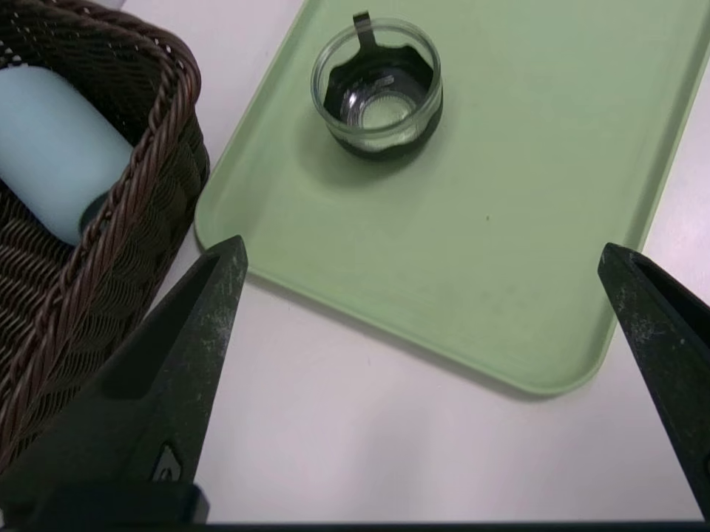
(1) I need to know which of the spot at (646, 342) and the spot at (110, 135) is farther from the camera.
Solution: The spot at (110, 135) is the more distant one.
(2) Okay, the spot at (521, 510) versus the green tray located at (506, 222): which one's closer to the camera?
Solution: The spot at (521, 510), I think.
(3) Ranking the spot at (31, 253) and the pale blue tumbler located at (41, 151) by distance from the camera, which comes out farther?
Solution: That would be the spot at (31, 253).
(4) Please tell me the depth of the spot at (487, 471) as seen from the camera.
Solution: It's about 25.5 centimetres away.
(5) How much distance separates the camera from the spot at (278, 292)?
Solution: 31.3 centimetres, roughly.
